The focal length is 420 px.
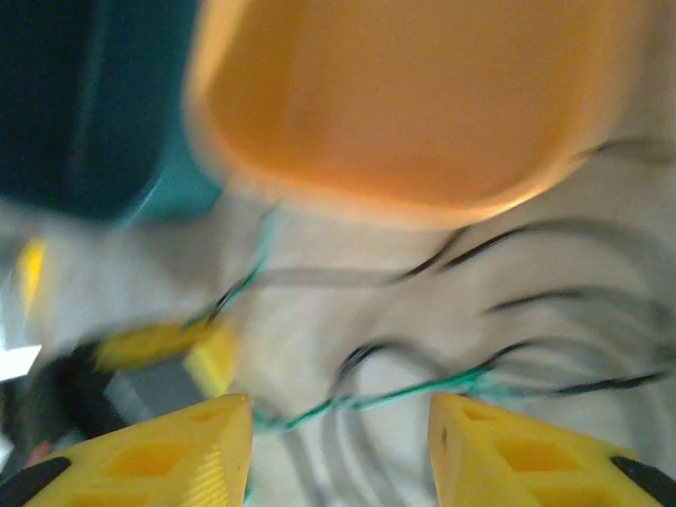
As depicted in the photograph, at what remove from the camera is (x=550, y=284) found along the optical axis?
186mm

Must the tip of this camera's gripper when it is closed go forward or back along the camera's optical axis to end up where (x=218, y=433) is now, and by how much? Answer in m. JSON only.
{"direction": "back", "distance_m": 0.022}

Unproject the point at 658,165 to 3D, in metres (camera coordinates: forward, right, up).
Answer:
(0.173, 0.135, 0.039)

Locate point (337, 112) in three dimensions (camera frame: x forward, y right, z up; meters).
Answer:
(0.224, 0.000, 0.078)

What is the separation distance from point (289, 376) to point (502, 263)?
0.13m

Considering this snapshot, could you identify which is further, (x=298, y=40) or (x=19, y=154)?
(x=19, y=154)

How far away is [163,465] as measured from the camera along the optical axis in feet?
0.23

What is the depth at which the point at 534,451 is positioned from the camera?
7.1 centimetres

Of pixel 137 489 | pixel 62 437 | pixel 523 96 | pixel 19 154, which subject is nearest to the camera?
pixel 137 489

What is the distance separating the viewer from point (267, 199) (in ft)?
0.79

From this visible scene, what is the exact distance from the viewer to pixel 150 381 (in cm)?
17.7

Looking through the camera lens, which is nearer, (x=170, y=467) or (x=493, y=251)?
(x=170, y=467)

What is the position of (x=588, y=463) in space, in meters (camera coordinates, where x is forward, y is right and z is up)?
(0.062, 0.038, -0.031)

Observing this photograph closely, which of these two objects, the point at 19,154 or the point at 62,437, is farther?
the point at 19,154

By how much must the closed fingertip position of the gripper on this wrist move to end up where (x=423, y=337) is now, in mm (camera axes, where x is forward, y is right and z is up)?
(112, 41, -4)

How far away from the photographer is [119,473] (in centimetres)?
6.2

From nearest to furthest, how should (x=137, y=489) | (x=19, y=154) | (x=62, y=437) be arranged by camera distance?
(x=137, y=489)
(x=62, y=437)
(x=19, y=154)

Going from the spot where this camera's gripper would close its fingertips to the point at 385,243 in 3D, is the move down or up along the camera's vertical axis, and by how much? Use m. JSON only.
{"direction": "up", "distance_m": 0.043}

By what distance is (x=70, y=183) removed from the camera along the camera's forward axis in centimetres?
28.1

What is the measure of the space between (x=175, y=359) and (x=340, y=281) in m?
0.09

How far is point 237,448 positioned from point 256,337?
6.41 inches

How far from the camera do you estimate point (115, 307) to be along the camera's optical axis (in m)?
0.28

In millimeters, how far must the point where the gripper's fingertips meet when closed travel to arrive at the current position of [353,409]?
131

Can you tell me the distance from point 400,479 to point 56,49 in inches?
13.39

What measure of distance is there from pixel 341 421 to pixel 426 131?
0.16 meters

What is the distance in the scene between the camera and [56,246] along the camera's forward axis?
0.31m

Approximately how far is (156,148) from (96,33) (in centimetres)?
10.3
